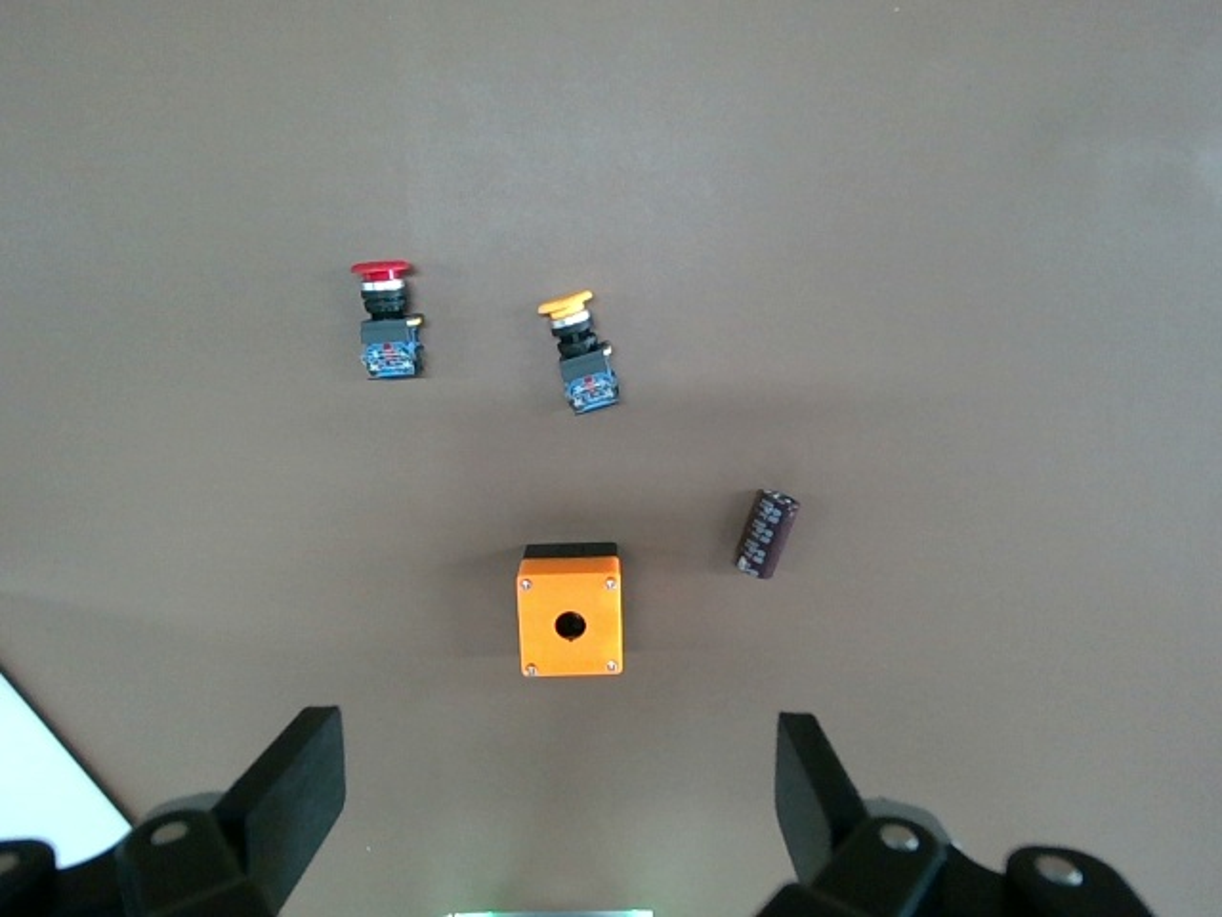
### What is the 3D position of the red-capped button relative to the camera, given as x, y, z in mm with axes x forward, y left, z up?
(493, 164, 127)

